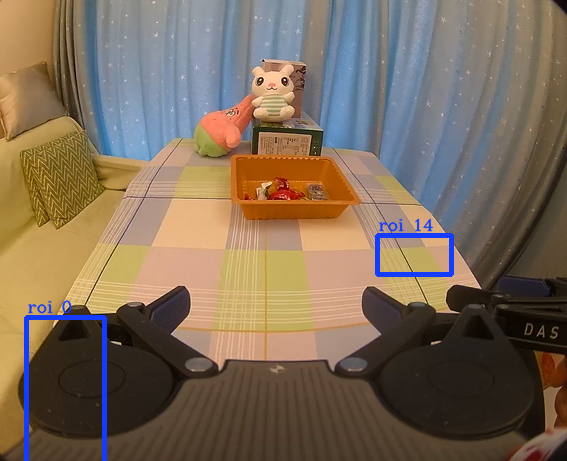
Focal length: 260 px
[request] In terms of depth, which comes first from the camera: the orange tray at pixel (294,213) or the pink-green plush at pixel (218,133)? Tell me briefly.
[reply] The orange tray is closest.
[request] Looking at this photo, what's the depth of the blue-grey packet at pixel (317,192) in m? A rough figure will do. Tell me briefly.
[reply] I'd say 0.64 m.
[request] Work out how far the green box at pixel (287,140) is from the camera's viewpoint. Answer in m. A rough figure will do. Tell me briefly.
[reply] Its depth is about 0.73 m.
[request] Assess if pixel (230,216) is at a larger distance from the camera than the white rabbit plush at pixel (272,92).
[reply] no
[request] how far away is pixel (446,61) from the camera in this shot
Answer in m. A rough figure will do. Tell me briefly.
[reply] Close to 0.72 m.
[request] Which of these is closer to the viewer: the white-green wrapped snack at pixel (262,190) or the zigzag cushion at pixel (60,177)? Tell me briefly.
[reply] The white-green wrapped snack is closer to the camera.
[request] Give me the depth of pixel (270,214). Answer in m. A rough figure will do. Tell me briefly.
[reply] I'd estimate 0.56 m.
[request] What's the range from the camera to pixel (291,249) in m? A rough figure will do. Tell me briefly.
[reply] That's 0.50 m.
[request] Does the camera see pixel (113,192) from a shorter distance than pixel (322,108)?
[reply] no
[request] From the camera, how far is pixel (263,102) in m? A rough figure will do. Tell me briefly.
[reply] Looks like 0.70 m.
